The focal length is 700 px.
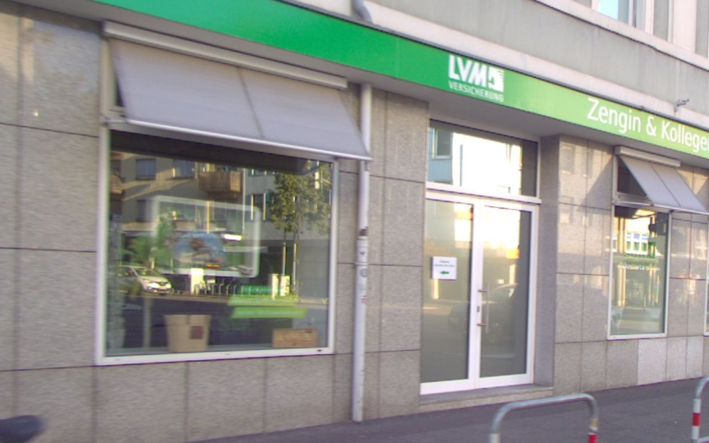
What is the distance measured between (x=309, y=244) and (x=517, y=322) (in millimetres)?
3076

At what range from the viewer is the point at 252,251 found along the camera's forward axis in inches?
331

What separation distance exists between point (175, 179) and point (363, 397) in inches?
213

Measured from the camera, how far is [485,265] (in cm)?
846

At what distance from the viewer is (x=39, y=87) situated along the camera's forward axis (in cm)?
567

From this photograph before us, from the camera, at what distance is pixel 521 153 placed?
9.25 metres

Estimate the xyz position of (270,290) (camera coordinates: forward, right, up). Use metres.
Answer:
(8.02, -0.93, -0.76)

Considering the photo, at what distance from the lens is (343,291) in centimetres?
697

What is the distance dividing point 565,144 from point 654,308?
9.80ft

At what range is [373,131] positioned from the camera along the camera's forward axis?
284 inches

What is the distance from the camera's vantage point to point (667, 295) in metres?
9.90

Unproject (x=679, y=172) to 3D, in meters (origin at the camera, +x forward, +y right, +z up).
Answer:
(9.80, 4.72, 0.70)

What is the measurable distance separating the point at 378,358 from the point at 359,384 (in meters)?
0.35

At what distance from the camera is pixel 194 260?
681cm

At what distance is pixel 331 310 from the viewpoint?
6896 millimetres

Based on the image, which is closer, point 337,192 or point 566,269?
point 337,192

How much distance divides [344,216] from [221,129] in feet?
5.72

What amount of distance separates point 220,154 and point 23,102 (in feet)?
13.1

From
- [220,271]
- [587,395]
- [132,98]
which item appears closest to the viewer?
[132,98]

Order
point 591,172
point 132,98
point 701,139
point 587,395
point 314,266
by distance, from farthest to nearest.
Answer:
point 701,139 → point 591,172 → point 587,395 → point 314,266 → point 132,98

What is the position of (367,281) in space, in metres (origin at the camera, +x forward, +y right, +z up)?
(7.09, 0.14, -0.59)

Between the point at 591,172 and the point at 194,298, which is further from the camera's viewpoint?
the point at 194,298

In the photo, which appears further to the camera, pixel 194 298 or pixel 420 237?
pixel 194 298
